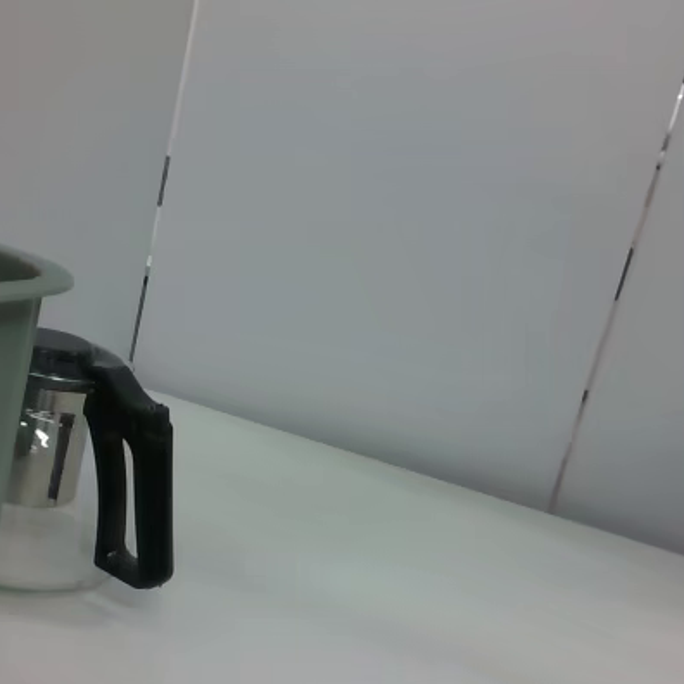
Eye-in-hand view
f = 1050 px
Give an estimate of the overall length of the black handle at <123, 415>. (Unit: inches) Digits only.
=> 4.3
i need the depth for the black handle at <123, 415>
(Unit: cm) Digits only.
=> 49.6
